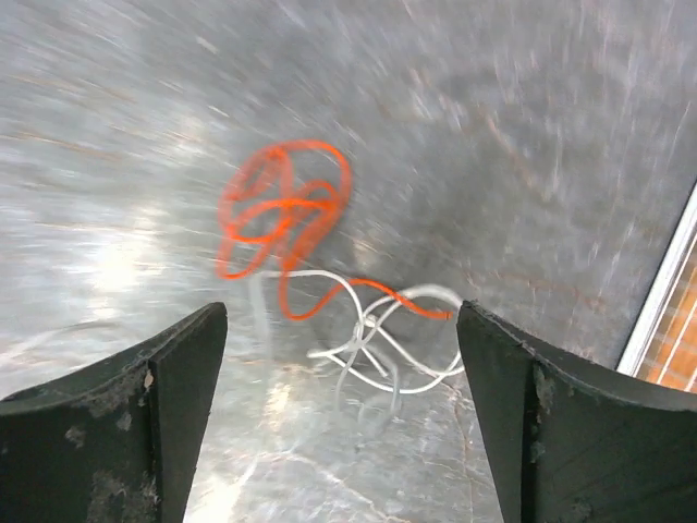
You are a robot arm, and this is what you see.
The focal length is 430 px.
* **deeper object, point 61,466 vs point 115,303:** point 115,303
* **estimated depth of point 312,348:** 0.196 metres
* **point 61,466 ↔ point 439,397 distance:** 0.171 metres
